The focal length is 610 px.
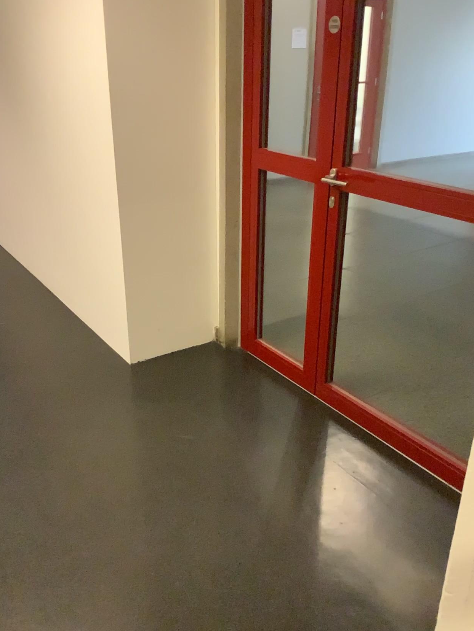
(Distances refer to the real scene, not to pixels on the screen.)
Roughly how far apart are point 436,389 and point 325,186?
120 centimetres

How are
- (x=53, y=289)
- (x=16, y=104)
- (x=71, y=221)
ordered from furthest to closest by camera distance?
1. (x=53, y=289)
2. (x=16, y=104)
3. (x=71, y=221)

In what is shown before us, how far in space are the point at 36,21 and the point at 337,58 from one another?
6.48 feet

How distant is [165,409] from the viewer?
110 inches

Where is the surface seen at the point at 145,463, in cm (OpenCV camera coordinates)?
(-37, 59, 243)

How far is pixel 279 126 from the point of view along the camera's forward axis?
3.25 meters

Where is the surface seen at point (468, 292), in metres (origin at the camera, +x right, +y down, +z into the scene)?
(1.60, -0.16, 4.16)

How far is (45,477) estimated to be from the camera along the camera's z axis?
2330 mm

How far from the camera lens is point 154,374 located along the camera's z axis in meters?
3.10

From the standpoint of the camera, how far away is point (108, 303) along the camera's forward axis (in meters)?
3.31

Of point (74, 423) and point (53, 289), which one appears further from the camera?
point (53, 289)

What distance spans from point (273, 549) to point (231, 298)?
1.56 m

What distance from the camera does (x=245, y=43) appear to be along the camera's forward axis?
2.67 metres

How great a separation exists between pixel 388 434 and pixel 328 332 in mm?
527

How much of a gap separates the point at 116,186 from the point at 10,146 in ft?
5.26

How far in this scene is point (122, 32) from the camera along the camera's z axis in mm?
2557

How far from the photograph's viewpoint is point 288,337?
3612mm

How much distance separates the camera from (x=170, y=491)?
89.4 inches

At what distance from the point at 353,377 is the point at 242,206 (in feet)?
3.36

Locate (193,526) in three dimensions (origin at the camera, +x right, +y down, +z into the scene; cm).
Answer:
(-15, 73, 210)

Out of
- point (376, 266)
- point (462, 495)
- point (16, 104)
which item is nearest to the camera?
point (462, 495)

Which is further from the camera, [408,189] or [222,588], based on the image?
[408,189]

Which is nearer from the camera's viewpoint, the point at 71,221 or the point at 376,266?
the point at 71,221
